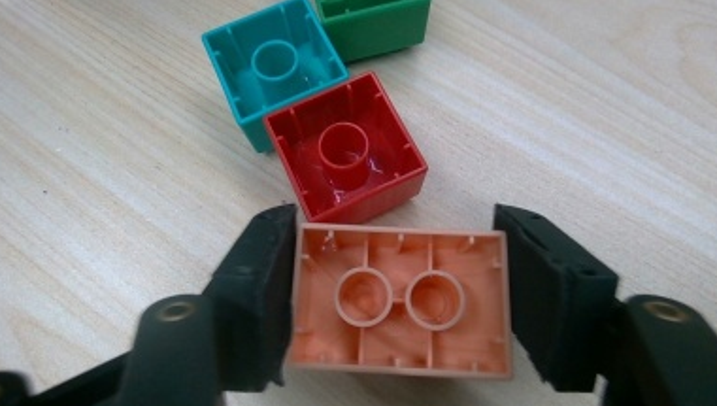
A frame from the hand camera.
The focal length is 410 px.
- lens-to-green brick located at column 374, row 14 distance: 11 cm.
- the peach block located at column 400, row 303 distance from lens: 8 cm.
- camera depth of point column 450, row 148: 13 cm.
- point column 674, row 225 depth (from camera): 12 cm.
